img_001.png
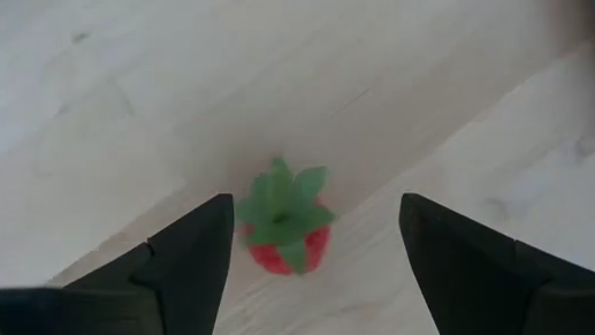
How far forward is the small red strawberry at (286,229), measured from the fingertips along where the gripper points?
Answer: 2.1 cm
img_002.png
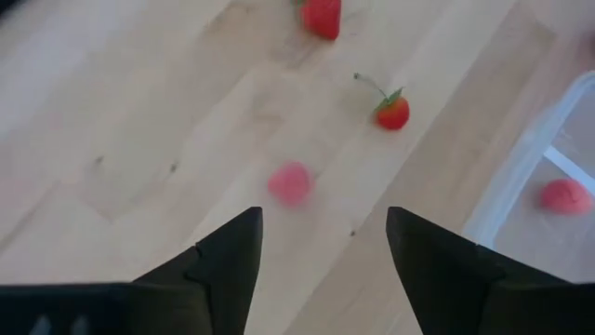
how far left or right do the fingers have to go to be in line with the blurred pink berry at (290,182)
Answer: left 1.7 cm
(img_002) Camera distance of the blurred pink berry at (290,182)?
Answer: 20.4 cm
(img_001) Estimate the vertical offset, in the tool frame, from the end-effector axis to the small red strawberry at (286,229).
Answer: down 1.9 cm
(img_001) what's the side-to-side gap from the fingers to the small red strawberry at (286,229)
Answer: left 1.0 cm
